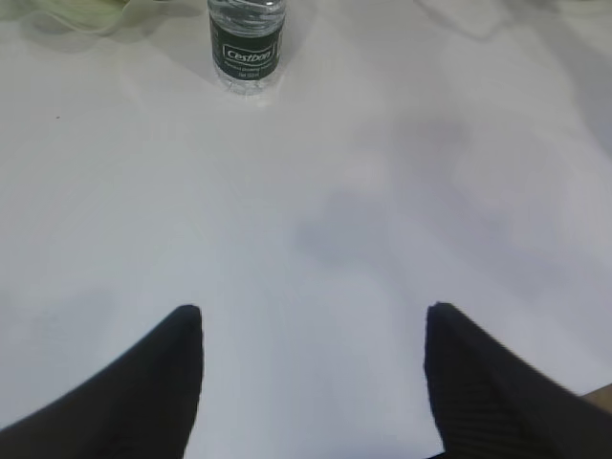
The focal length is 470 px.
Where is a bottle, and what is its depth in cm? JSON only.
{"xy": [245, 26], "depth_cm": 35.3}
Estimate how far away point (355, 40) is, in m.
0.471
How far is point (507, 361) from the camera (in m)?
0.088
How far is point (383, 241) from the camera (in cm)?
39.8
